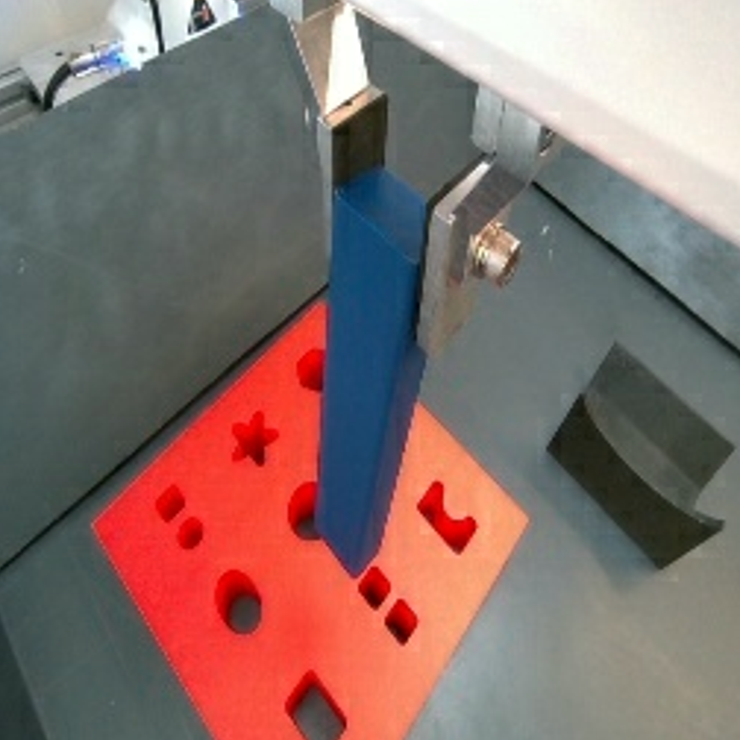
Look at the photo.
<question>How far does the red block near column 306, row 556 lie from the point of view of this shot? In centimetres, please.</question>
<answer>32.6 cm.</answer>
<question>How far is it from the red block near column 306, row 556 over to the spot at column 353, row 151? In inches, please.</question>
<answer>9.7 in.</answer>
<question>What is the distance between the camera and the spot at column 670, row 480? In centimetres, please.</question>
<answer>42.2 cm.</answer>
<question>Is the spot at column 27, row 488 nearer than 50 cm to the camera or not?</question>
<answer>Yes.</answer>
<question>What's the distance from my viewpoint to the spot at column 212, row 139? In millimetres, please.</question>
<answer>415 mm.</answer>
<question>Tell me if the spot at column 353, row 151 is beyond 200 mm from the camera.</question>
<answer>No.</answer>
